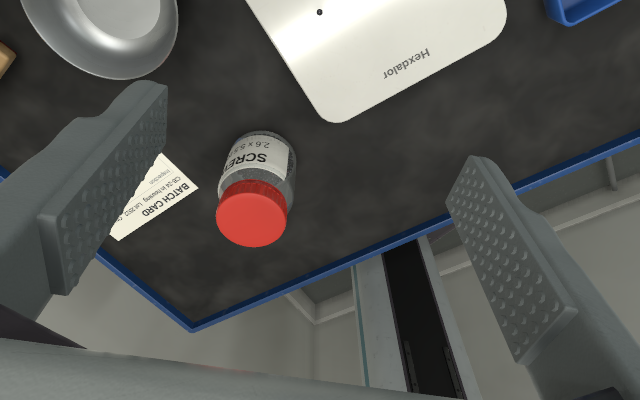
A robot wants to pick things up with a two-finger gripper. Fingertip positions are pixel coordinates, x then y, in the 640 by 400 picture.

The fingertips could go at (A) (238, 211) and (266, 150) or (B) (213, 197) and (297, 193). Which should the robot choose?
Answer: B

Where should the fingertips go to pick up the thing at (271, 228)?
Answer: [[209, 189], [300, 207]]

